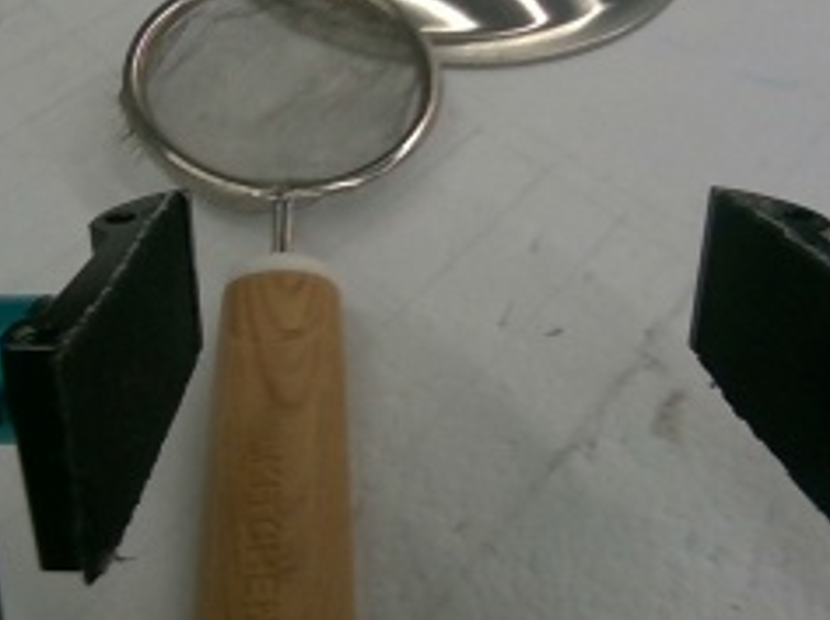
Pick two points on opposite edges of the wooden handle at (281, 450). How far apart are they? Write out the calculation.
Physical size ≈ 2.0 cm
Edges: (211, 450), (344, 450)
Apparent size = 344 − 211 = 133 px
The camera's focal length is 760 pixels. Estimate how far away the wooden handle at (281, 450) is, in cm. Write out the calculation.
Distance from the camera = focal length × physical size / apparent size = 760 × 2.0 / 133 = 11.4 cm
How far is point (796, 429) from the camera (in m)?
0.08
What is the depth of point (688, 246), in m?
0.15
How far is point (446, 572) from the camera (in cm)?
11.8
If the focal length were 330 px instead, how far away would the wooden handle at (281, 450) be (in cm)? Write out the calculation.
Distance from the camera = focal length × physical size / apparent size = 330 × 2.0 / 133 = 5.0 cm
